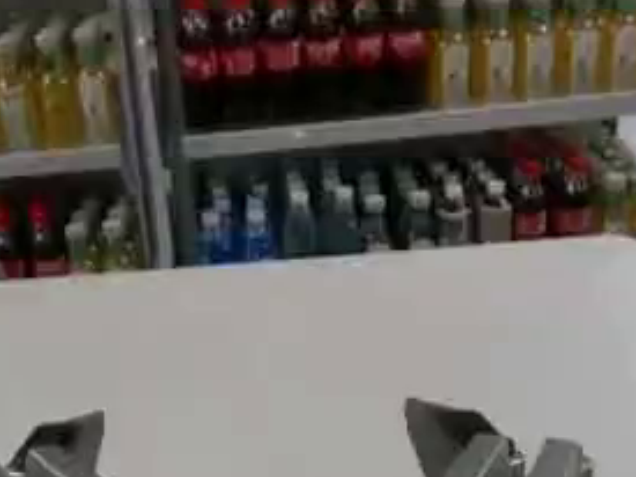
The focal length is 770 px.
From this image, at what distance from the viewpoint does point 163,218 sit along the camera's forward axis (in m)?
1.308

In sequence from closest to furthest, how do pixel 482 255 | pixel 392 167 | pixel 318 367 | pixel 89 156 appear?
1. pixel 318 367
2. pixel 482 255
3. pixel 89 156
4. pixel 392 167

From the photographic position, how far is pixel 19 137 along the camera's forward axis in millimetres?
1324

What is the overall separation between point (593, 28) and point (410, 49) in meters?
0.304

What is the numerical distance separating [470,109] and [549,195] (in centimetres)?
22.5

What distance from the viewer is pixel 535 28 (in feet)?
4.391

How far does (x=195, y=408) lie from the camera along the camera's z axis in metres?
0.471

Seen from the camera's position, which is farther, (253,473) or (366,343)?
(366,343)

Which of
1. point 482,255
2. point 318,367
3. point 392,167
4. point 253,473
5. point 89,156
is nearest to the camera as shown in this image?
point 253,473

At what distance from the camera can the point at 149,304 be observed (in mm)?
605

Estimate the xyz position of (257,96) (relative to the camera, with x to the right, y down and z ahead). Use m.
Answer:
(-0.110, -0.250, 1.362)

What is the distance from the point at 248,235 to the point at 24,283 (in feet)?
2.479

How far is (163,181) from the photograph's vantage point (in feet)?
4.235

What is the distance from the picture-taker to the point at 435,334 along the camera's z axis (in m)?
0.544

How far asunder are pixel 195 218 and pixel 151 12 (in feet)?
1.216

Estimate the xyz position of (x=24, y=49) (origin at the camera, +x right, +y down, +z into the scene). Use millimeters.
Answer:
(-520, -333, 1317)

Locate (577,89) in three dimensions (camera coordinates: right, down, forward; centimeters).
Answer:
(44.3, -25.6, 138.4)

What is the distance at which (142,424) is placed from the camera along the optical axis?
0.457m

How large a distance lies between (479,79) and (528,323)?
884mm

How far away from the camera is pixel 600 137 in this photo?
5.289ft

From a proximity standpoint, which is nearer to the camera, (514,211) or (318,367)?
(318,367)

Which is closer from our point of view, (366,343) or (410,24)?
(366,343)

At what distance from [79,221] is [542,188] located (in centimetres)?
85.6
